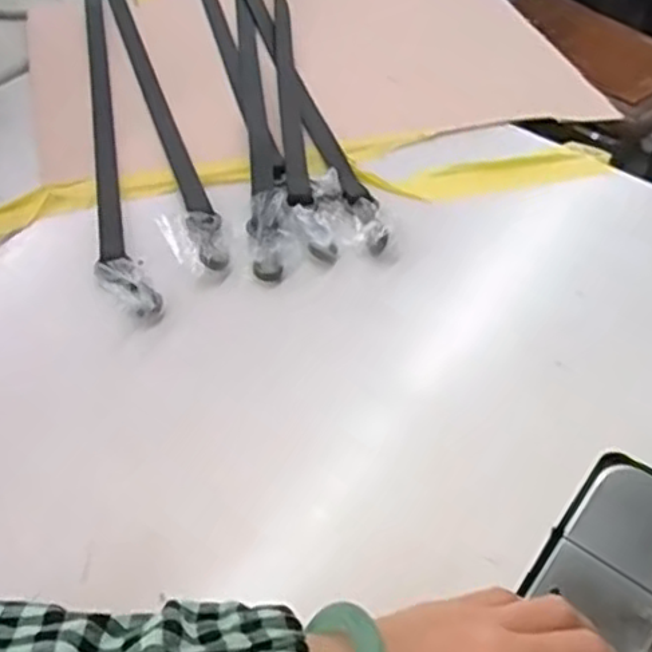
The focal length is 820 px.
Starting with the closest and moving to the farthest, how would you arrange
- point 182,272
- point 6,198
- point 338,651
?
point 338,651 < point 182,272 < point 6,198

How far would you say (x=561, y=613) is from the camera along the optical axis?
338 millimetres

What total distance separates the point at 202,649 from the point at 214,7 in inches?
22.89

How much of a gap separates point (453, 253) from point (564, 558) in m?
0.204

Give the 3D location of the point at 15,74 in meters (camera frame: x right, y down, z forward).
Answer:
(-0.248, -0.201, 0.631)

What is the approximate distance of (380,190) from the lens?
1.843ft

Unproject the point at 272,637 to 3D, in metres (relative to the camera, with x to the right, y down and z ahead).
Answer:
(-0.020, 0.114, 0.306)

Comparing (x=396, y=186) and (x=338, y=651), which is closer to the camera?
(x=338, y=651)

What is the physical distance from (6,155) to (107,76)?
11.4 centimetres

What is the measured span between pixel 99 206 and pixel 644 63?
911 millimetres

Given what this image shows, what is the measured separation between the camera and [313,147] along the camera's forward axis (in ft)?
1.906

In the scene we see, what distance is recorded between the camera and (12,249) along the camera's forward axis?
51.3 cm

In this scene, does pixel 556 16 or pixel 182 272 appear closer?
pixel 182 272

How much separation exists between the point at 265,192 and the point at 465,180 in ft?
0.479

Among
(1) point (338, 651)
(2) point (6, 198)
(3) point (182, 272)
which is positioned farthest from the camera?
(2) point (6, 198)

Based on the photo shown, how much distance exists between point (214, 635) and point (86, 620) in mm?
50

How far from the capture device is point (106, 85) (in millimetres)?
628

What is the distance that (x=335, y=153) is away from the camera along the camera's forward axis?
0.584 metres

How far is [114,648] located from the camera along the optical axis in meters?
0.306

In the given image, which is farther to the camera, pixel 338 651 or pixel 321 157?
pixel 321 157

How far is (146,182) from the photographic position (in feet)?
1.809

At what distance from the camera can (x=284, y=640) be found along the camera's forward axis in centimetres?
30.7

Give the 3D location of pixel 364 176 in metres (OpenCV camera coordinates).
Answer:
(0.026, -0.104, 0.571)
